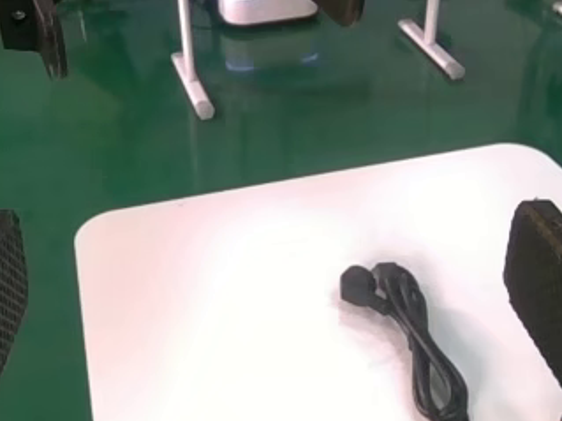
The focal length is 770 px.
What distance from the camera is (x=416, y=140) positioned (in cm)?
231.0

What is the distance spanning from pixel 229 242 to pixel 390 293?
0.208 meters

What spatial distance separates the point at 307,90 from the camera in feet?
8.480

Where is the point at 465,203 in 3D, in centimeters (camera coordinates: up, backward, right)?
(0.8, -88.1, 20.5)

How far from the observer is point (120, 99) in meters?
2.571

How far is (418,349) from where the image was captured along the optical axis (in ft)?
2.085

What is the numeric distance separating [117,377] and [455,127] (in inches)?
73.63

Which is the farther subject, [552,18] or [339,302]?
[552,18]

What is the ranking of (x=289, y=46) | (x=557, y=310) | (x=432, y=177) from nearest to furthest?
(x=557, y=310) → (x=432, y=177) → (x=289, y=46)

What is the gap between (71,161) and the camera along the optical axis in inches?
88.64

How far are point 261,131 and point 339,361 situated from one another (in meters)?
1.728

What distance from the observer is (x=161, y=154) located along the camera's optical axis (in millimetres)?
2282

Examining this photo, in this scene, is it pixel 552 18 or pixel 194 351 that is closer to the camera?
pixel 194 351

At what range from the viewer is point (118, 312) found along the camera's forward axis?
0.723m

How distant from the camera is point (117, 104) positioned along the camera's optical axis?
8.331ft

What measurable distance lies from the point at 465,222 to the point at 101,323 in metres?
0.404

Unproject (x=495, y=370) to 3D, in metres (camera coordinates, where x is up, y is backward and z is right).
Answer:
(-0.139, -0.688, 0.185)

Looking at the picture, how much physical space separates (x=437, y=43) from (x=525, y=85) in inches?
15.02

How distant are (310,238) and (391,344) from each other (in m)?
0.164

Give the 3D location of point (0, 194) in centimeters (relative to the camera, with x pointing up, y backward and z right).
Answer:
(4.4, -211.4, -79.4)

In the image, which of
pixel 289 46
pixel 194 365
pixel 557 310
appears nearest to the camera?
pixel 557 310

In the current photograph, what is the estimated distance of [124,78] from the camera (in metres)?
2.706

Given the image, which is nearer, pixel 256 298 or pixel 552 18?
pixel 256 298
